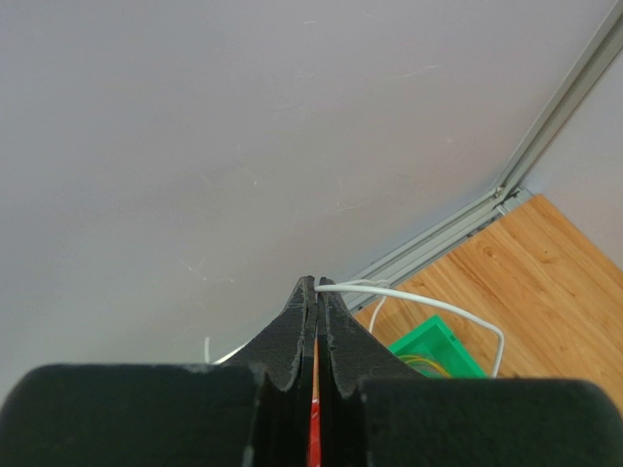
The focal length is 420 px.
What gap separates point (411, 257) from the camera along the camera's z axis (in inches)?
26.40

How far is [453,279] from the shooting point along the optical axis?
0.624m

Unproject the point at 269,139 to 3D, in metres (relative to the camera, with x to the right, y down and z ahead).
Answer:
(-0.030, -0.067, 0.301)

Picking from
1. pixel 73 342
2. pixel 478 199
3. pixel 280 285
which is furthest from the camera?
pixel 478 199

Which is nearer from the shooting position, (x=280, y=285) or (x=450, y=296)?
(x=280, y=285)

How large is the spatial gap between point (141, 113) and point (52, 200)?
0.236ft

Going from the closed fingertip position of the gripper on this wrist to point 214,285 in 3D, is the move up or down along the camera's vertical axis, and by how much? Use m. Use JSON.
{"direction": "down", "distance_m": 0.032}

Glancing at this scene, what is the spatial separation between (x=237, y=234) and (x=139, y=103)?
0.552ft

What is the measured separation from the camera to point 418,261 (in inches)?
25.81

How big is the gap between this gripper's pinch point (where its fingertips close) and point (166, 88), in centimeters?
14.7

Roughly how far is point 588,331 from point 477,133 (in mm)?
335

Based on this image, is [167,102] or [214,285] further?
[214,285]

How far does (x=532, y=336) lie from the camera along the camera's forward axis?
1.914 ft

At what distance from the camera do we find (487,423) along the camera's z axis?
0.030 m

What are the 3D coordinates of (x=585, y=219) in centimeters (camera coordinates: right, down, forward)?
(42.7, -2.2, 64.2)

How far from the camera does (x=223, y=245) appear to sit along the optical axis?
377mm

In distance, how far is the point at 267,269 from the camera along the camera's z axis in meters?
0.465

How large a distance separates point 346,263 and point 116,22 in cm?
45.9

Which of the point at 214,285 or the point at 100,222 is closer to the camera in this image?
the point at 100,222

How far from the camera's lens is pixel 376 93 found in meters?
0.330

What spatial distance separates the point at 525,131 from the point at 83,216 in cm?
57.8

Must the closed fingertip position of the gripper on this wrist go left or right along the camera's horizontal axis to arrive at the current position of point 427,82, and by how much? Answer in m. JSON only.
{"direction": "right", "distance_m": 0.096}

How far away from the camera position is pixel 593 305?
60.6cm

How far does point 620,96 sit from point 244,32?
1.664 ft

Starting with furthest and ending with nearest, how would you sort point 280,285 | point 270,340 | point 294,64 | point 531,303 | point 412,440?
point 531,303, point 280,285, point 294,64, point 270,340, point 412,440

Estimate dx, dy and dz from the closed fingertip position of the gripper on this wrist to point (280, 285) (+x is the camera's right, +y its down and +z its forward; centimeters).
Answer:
(-4.1, 4.4, 37.8)

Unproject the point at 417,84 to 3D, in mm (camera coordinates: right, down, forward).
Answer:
(89, -125, 351)
